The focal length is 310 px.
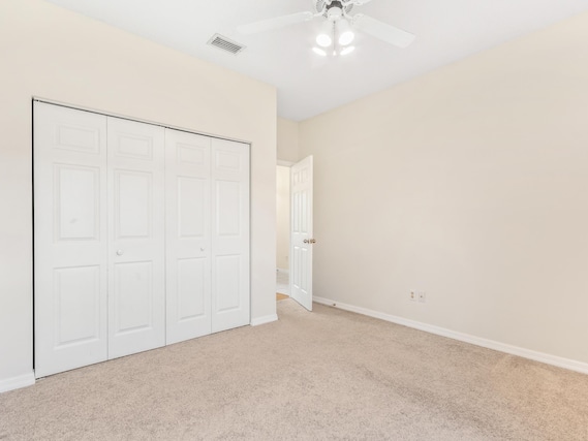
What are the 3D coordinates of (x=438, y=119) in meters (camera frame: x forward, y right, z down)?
(3.15, 1.52, -1.06)

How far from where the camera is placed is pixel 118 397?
2048mm

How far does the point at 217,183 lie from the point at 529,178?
114 inches

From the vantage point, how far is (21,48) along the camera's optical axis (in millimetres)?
2242

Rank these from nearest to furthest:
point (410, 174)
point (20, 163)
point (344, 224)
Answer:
point (20, 163) → point (410, 174) → point (344, 224)

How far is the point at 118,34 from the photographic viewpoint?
2625 millimetres

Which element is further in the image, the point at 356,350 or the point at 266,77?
the point at 266,77

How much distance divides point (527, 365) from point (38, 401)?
3531mm

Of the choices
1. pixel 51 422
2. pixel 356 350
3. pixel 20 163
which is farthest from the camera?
pixel 356 350

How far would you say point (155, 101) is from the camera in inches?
111

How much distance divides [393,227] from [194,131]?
2.41 metres

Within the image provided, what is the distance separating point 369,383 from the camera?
215 cm

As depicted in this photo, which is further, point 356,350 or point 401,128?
point 401,128

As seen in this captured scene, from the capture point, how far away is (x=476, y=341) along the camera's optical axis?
111 inches

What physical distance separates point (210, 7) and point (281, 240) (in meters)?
5.33

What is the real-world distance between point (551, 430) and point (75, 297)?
3.26 metres

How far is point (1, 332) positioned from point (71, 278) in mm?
491

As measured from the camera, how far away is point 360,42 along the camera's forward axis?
8.84 ft

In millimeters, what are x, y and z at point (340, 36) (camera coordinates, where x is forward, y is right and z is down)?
(2106, 326, -1273)

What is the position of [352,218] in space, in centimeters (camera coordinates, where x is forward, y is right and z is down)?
(404, 79, -3)

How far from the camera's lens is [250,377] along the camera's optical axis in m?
2.28

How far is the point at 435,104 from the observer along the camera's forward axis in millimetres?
3176

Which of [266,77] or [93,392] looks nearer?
[93,392]
